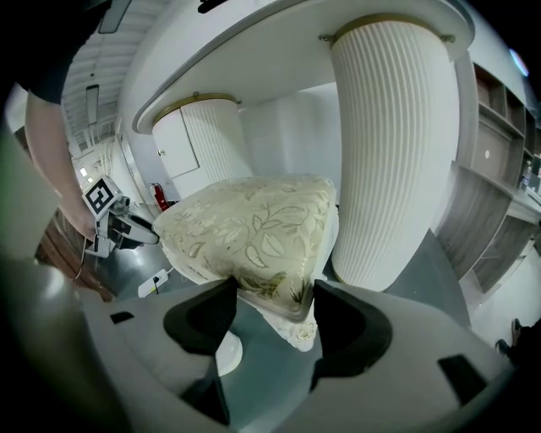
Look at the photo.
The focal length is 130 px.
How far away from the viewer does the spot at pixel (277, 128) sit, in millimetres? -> 628 millimetres
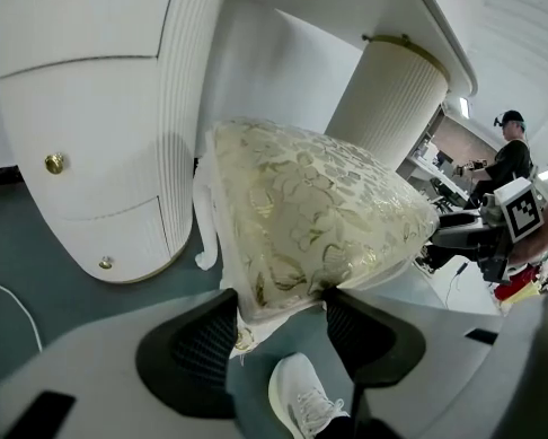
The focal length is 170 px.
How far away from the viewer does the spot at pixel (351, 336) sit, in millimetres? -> 68 millimetres
